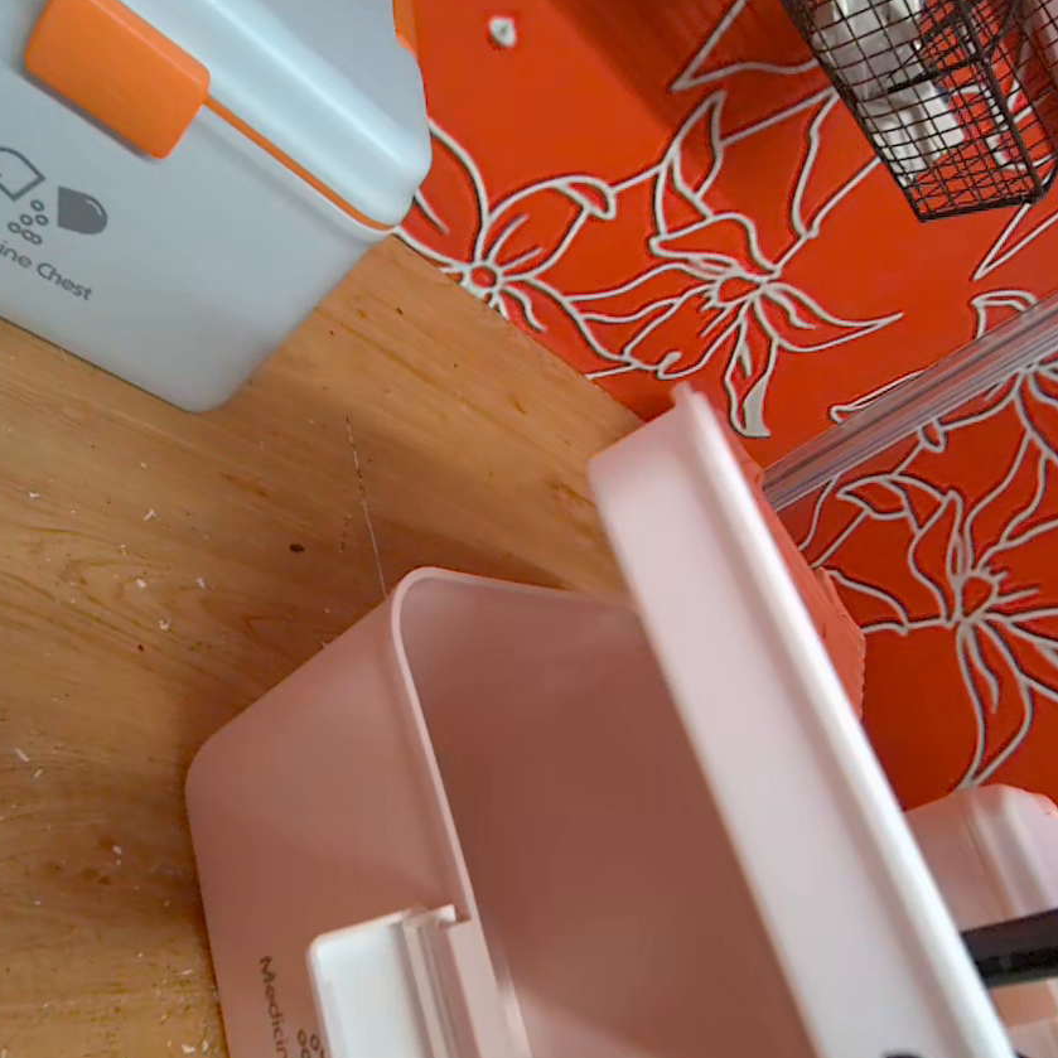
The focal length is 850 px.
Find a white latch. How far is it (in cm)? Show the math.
Location: (421, 1049)
Edge pixels: (327, 1051), (502, 1007)
Span in the image = √((502 − 327)² + (1051 − 1007)²) = 180 px
Physical span ≈ 4.1 cm
Distance = focal length × physical span / span in the image = 850 × 4.1 / 180 = 19.4 cm
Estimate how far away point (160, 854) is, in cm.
28.9
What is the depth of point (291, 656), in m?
0.37
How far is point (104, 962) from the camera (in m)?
0.26
